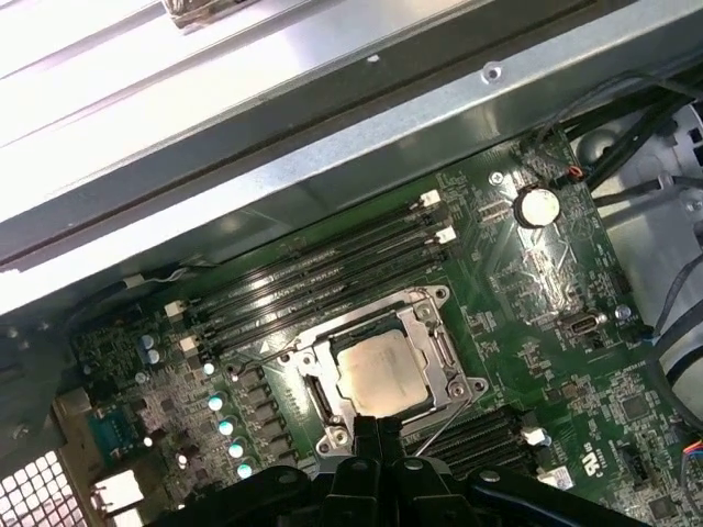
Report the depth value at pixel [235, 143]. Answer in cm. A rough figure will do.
9cm.

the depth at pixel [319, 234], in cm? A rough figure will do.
24cm.

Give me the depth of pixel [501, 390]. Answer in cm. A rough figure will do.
24cm.

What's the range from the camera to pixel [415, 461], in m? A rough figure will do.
0.12m.

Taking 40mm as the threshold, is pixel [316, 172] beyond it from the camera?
Yes.

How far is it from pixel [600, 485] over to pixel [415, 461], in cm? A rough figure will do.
19cm.

